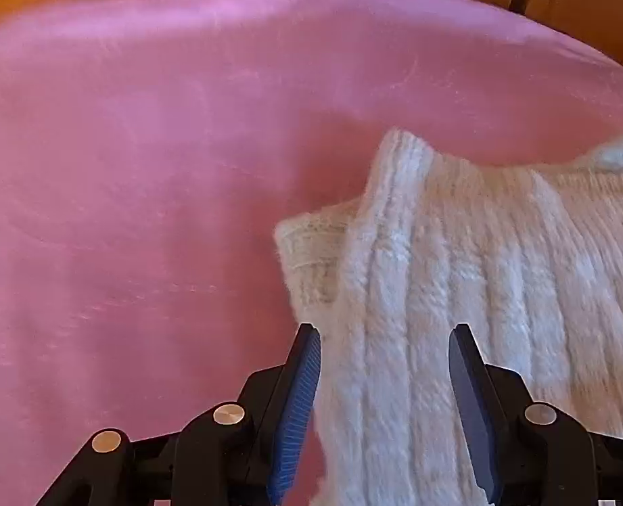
The point at [284, 205] is at a depth of 21.0 cm.
Out of the small white ribbed knit sweater @ [555, 283] and the point at [440, 500], the one further from the camera is the small white ribbed knit sweater @ [555, 283].
Along the optical axis, the point at [251, 138] lies beyond the point at [266, 239] by 3.7 cm.
Seen from the camera, of the point at [69, 28] and the pink cover @ [68, 187] the further one is the point at [69, 28].
From the look of it, the point at [103, 99] is 25.5 cm from the camera.
